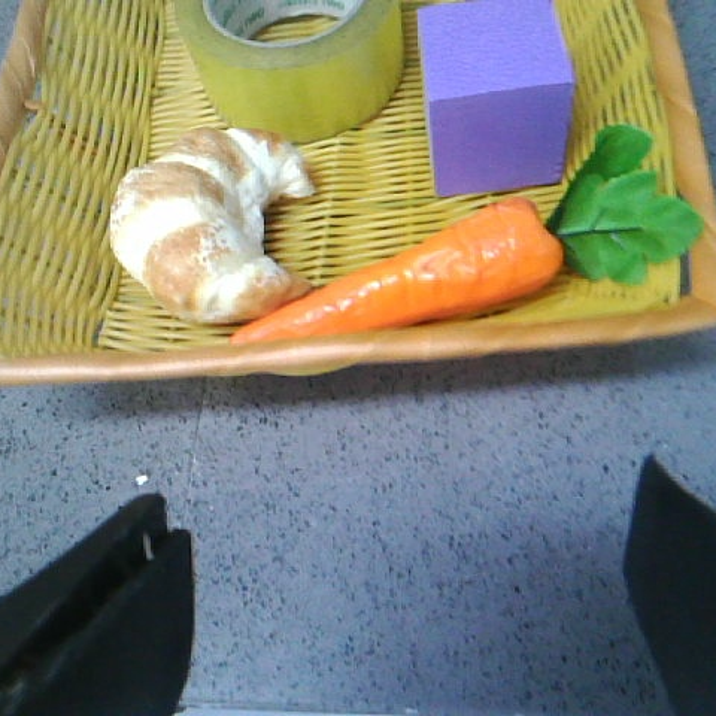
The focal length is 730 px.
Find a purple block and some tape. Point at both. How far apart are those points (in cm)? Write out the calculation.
Purple block: at (494, 58), depth ≈ 31.0 cm
Tape: at (312, 88), depth ≈ 34.8 cm
Offset in the image plane ≈ 8.0 cm
Depth offset = 34.8 - 31.0 = 3.8 cm
Straight-line distance = √(offset in the image plane² + depth offset²) = √(8.0² + 3.8²) = 8.9 cm
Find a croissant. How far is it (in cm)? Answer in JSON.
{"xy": [187, 220], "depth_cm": 29.7}
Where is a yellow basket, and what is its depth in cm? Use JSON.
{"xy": [97, 90], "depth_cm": 37.5}
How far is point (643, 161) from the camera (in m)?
0.299
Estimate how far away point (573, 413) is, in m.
0.316
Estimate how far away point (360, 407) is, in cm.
32.3
